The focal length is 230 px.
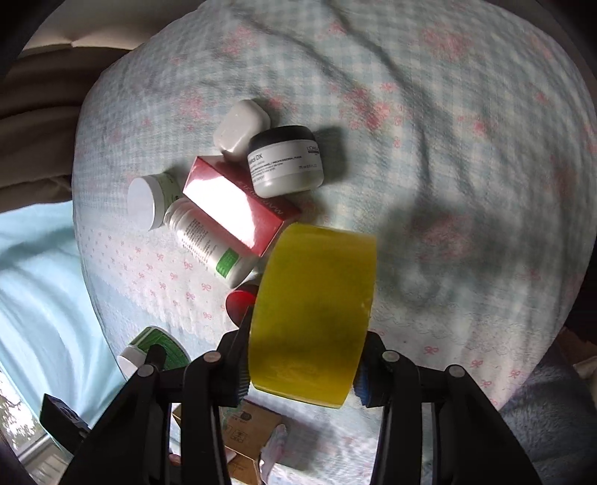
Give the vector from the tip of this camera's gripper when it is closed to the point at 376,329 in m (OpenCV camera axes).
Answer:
(0.075, 0.037, 0.077)

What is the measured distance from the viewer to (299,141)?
5.78 inches

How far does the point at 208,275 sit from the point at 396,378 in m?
0.254

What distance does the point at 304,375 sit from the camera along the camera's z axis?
3.08 inches

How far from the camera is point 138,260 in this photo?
319 millimetres

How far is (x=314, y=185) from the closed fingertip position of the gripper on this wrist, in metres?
0.096

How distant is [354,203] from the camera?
0.585 feet

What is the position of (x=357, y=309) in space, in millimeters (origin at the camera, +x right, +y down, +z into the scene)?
(21, 20, 79)

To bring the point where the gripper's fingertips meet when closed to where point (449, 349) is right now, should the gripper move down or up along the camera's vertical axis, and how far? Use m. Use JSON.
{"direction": "down", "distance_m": 0.058}

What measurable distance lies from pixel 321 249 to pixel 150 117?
31.0 centimetres

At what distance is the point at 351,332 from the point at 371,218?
0.122m

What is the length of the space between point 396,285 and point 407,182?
8.7 cm

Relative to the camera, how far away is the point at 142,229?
0.774 feet

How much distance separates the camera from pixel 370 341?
0.090 meters

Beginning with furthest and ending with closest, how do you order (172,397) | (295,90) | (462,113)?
(295,90)
(462,113)
(172,397)

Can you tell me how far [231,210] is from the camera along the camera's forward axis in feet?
0.615

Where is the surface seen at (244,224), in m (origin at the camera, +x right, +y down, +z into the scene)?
(-0.045, -0.026, 0.188)

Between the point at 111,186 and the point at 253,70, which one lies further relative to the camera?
the point at 111,186

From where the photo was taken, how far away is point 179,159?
0.754 ft

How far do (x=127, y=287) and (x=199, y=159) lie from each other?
1.150 ft

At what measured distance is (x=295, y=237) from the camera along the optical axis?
9.8 centimetres

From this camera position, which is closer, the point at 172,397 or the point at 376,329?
the point at 172,397

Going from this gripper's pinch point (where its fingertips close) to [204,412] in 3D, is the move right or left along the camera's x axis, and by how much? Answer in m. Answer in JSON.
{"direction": "left", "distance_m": 0.028}

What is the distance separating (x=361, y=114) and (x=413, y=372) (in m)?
0.174

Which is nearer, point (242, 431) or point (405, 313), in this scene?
point (405, 313)

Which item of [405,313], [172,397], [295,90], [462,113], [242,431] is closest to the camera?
[172,397]

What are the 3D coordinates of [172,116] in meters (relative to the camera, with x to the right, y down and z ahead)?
(-0.155, -0.171, 0.211)
